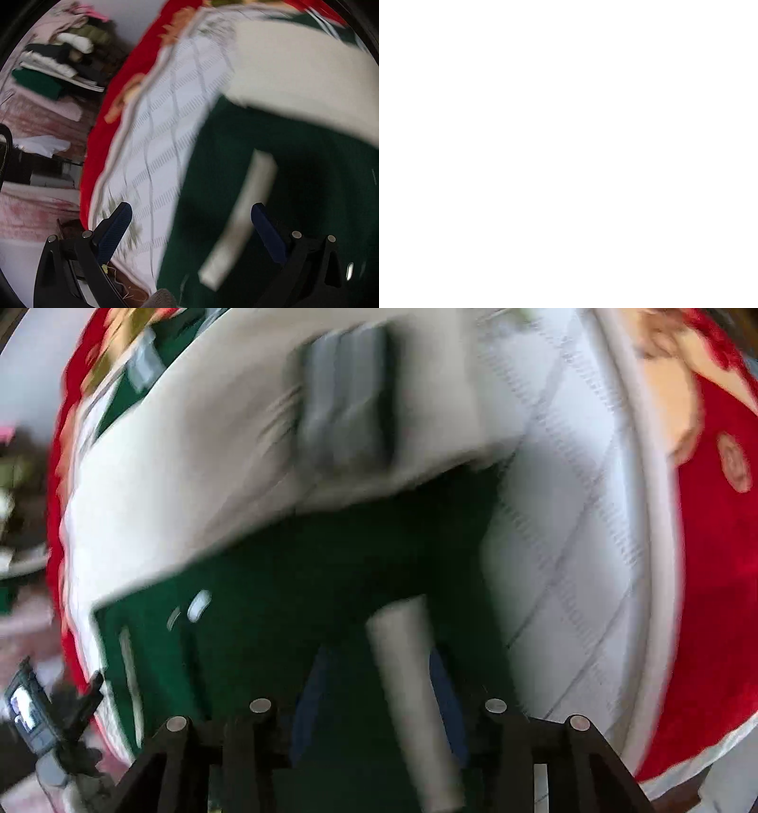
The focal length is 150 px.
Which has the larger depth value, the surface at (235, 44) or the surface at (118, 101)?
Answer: the surface at (118, 101)
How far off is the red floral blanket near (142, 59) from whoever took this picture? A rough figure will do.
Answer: 34 cm
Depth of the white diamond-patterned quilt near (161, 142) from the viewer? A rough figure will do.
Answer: 23 cm
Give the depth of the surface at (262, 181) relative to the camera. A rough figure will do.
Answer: 15 cm
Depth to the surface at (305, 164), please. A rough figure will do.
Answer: 12 cm
